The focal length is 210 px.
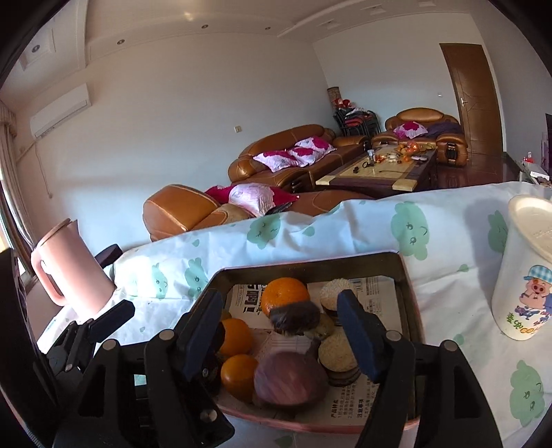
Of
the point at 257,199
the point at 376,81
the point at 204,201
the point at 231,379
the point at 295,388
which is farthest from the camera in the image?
the point at 376,81

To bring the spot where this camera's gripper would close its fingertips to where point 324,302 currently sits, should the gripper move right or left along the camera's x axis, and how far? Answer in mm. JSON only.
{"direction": "right", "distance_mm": 38}

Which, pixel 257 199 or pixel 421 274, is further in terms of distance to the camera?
pixel 257 199

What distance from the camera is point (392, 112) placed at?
3048 mm

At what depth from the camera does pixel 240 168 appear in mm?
2442

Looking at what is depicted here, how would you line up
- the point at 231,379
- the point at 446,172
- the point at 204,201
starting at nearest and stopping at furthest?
the point at 231,379
the point at 204,201
the point at 446,172

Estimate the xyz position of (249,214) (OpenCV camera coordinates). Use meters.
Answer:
(-0.165, -0.133, 1.213)

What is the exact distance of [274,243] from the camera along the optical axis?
242mm

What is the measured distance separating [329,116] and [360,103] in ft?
2.39

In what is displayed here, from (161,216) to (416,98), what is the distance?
165.53 inches

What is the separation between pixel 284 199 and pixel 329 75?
3835 millimetres

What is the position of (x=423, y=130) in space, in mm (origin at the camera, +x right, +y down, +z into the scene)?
(2180, -1614, 2319)

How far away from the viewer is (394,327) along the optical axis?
5.94 inches

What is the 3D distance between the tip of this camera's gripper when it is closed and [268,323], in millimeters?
94

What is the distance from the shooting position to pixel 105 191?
1.64m

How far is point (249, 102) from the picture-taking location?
259.3 cm

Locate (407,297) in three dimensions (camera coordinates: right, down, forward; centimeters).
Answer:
(10.9, 5.1, 15.0)

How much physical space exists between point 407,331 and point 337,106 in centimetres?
429.5

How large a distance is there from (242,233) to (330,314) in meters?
0.15

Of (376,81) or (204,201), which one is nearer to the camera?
(204,201)

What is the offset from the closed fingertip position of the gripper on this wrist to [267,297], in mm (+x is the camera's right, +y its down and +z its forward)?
(-11, 20, 64)

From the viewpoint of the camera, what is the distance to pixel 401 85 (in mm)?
2591

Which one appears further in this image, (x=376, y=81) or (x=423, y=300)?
(x=376, y=81)

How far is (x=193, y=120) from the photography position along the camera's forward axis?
215.5cm

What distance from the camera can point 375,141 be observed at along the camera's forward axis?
2852 millimetres

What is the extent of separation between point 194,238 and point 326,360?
0.26m

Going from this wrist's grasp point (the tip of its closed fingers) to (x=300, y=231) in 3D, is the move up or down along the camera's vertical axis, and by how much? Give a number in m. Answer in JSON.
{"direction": "up", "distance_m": 0.043}
